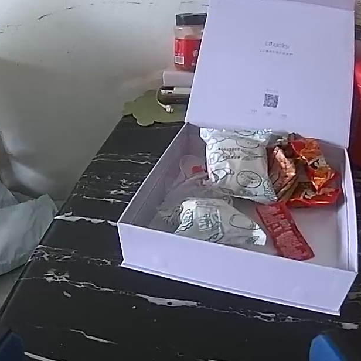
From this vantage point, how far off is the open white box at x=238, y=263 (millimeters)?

306 mm.

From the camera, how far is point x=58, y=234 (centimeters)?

40.3 cm.

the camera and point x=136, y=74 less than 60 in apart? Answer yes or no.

Yes.

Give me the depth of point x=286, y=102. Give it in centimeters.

46.7 cm.

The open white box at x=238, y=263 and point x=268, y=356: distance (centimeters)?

8.6 cm.

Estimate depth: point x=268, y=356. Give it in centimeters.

27.3 cm.

